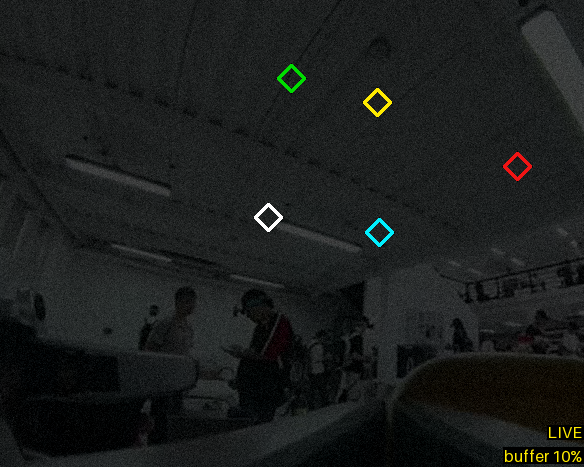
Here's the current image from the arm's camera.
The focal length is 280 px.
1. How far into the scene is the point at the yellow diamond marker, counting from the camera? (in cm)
189
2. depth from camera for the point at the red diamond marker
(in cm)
201
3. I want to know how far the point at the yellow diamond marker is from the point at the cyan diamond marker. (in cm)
223
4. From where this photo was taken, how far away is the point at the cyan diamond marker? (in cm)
382
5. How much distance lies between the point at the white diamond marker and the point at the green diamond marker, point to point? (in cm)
223
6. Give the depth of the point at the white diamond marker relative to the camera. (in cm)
393
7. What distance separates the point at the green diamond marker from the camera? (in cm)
188
